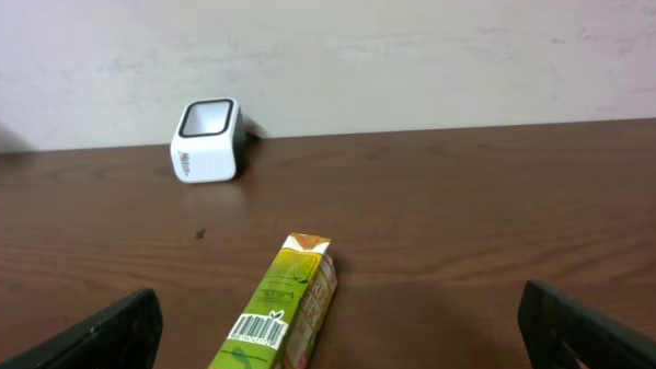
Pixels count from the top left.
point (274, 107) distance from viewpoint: 23.8 inches
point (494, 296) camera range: 11.5 inches
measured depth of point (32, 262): 15.5 inches
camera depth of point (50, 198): 20.3 inches
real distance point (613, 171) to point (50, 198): 30.2 inches
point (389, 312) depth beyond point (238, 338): 3.1 inches
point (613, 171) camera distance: 17.2 inches
